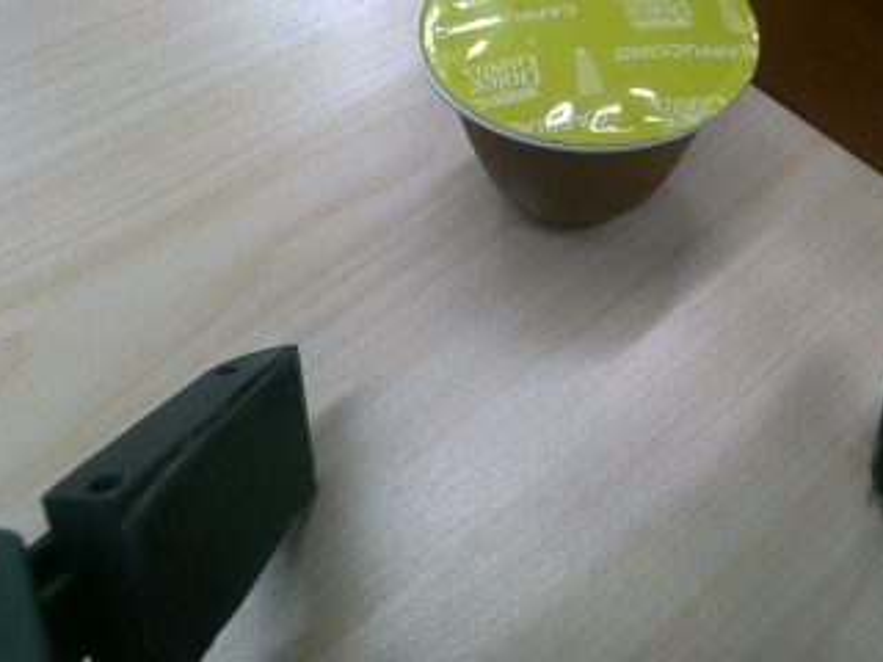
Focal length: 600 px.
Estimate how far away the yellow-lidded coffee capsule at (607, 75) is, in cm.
9.1
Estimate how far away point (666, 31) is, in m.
0.09
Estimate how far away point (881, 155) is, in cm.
12.6
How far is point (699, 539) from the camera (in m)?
0.10
